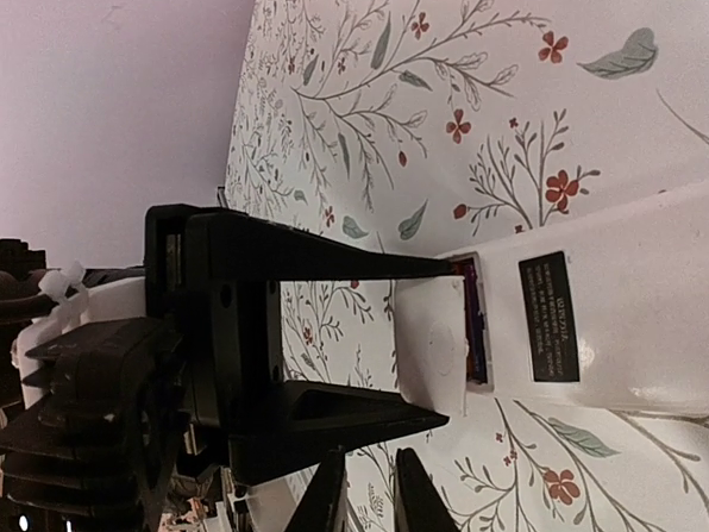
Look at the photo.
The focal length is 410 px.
Question: Need depth of the point at (444, 108) from the camera. Use metres.
Answer: Approximately 0.166 m

Question: Let me know the depth of the point at (332, 144). Use metres.
Answer: Approximately 0.266 m

Question: distance from camera to the point at (177, 266)? Use metres.
Answer: Approximately 0.128 m

Question: Is the point at (300, 317) or the point at (502, 148) the nearer one?
Answer: The point at (502, 148)

